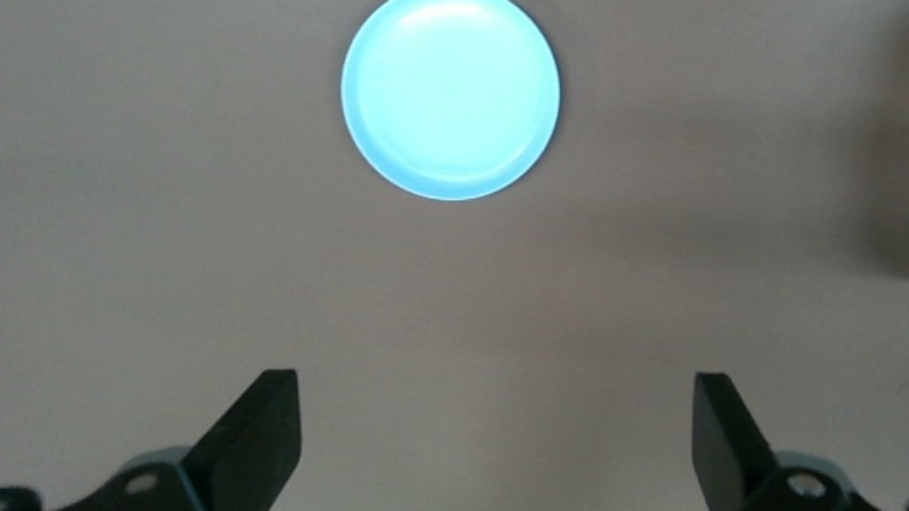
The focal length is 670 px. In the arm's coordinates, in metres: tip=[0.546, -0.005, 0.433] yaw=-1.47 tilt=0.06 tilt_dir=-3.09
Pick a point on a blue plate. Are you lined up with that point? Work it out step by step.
Blue plate: at (450, 90)
Spot straight below the gripper: (527, 156)
Gap right in the image ≈ -0.067 m
Gap up in the image ≈ 0.058 m
Image right, in the arm's axes = (cos(yaw), sin(yaw)) = (cos(-1.47), sin(-1.47)) = (0.101, -0.995)
Image up, in the arm's axes = (-sin(yaw), cos(yaw)) = (0.995, 0.101)
Move = gap right · image right + gap up · image up = -0.067 · (0.101, -0.995) + 0.058 · (0.995, 0.101) = (0.051, 0.073) m
New position = tip + move = (0.546, -0.005) + (0.051, 0.073) = (0.597, 0.068) m
Length of the move = √(0.051² + 0.073²) = 0.089 m
Lined up (within 0.02 m)? 0.089 ≥ 0.02, so no
